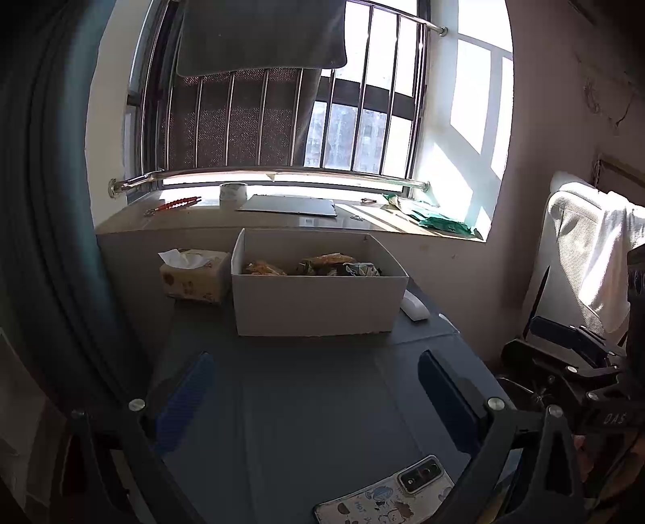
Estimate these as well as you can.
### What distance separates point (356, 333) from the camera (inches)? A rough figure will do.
about 17 inches

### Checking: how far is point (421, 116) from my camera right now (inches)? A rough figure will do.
about 36 inches

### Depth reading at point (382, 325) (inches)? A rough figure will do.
about 17 inches

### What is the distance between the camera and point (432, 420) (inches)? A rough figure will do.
about 11 inches

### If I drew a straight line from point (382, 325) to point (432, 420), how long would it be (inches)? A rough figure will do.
about 8 inches

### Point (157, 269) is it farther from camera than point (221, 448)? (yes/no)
yes

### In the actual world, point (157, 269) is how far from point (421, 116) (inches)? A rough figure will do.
about 48 inches

